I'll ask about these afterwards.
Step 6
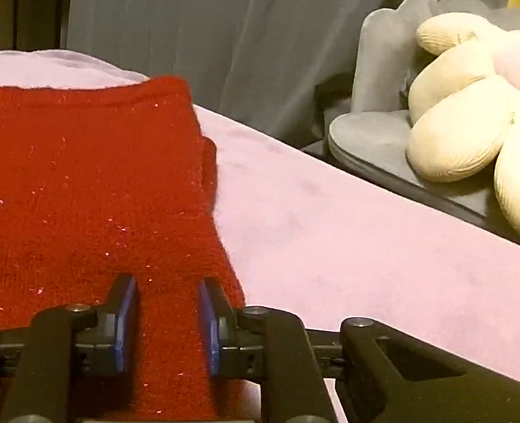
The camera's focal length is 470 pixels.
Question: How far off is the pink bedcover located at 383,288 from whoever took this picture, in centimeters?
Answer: 23.9 cm.

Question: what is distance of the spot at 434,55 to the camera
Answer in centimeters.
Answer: 84.9 cm.

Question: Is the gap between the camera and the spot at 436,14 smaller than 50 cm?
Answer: No.

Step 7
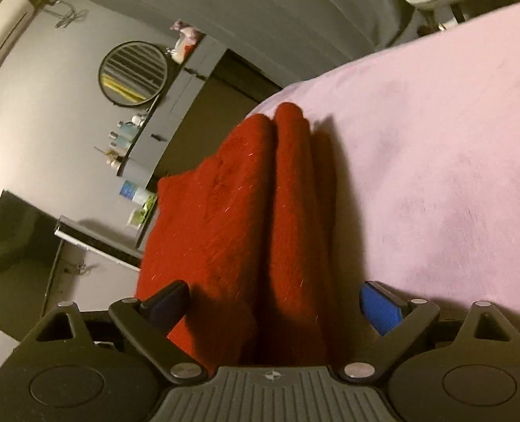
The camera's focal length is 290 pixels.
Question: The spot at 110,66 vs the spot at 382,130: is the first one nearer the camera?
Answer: No.

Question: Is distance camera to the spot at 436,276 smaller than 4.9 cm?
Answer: No.

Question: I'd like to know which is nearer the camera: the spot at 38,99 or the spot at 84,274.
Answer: The spot at 38,99.

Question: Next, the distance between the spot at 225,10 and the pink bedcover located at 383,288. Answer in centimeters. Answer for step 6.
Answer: 101.1 cm.

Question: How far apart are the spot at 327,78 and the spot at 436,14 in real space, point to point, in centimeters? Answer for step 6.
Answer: 28.9 cm.

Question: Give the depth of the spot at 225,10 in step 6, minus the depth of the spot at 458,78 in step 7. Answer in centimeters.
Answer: 94.5 cm.

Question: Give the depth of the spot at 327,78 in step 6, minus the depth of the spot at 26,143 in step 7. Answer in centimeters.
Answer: -34.3 cm.

